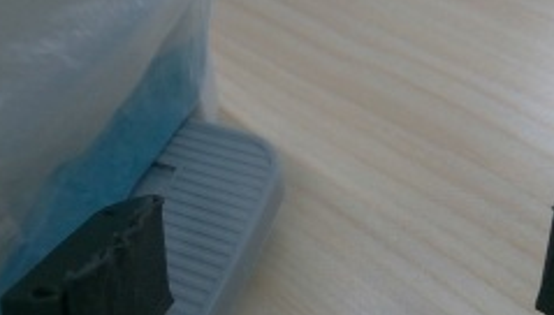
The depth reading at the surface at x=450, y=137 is 17 centimeters.
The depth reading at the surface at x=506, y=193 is 15 centimeters.
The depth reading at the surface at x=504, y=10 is 21 centimeters.
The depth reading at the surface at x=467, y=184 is 16 centimeters.
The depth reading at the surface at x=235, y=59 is 20 centimeters.
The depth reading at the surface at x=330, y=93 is 19 centimeters.
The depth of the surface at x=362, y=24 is 21 centimeters.
